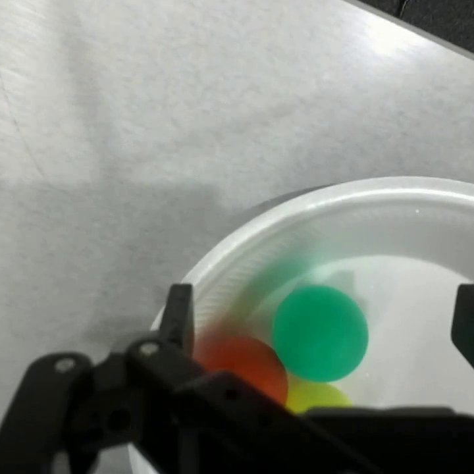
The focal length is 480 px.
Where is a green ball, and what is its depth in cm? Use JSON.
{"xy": [320, 333], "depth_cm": 19.7}
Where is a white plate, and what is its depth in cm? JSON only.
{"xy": [385, 237], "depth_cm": 20.5}
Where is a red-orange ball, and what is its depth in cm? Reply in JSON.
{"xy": [239, 354], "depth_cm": 19.6}
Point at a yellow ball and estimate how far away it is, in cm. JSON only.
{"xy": [309, 394], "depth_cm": 21.1}
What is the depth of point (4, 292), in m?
0.220
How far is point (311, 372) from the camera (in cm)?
19.8
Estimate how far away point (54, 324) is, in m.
0.225
